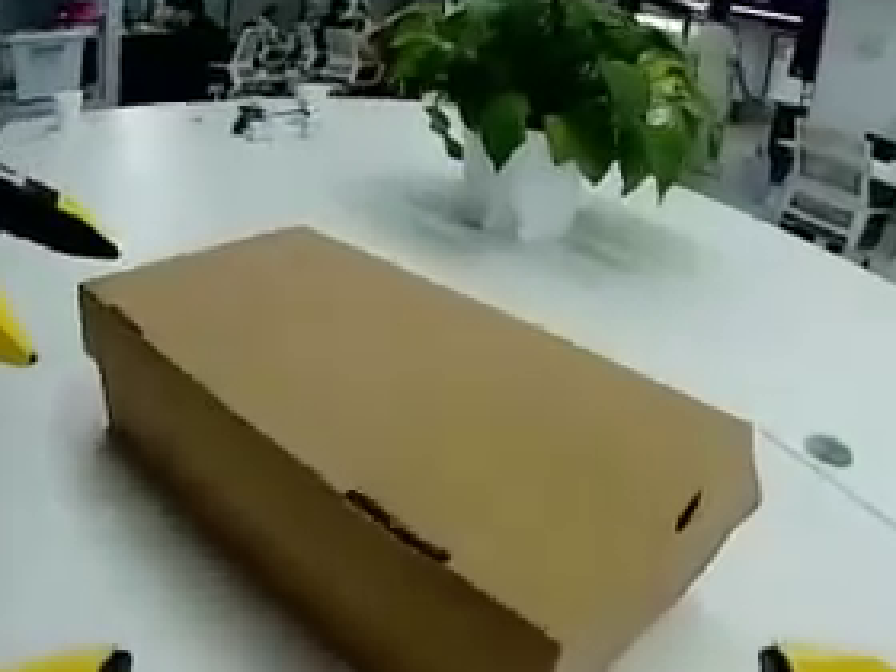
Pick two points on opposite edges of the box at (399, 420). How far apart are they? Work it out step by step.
Real span ≈ 16.2 cm
Edges: (258, 573), (500, 313)
Span in the image = √((500 − 258)² + (573 − 313)²) = 355 px
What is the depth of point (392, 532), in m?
0.191
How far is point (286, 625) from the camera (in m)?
0.259
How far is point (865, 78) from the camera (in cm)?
434.9
